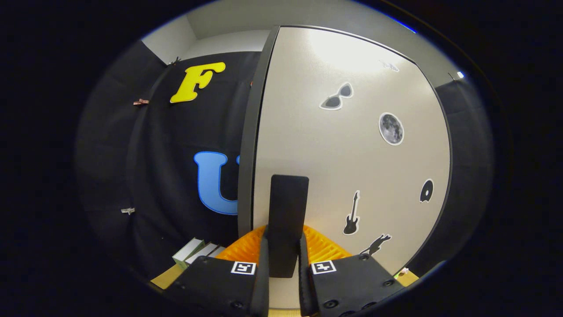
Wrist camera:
Input: What depth would a depth sensor at the camera report for the point at (231, 86), in cm?
Output: 51.7 cm
Input: Estimate the true distance between the door handle seen at (287, 211) and the point at (315, 140). Measure in cm.
Output: 8.6 cm
Input: Give me the range from the camera to the point at (315, 140). Measure in cm.
Output: 14.5 cm
Input: please estimate depth for the door handle seen at (287, 211)
Measure in cm.
Output: 10.9 cm
Input: How much distance separates the camera from the point at (245, 229), in cm?
Output: 14.0 cm
Input: How far does the point at (272, 116) lie from the point of view of this shot, in cm?
Output: 14.7 cm
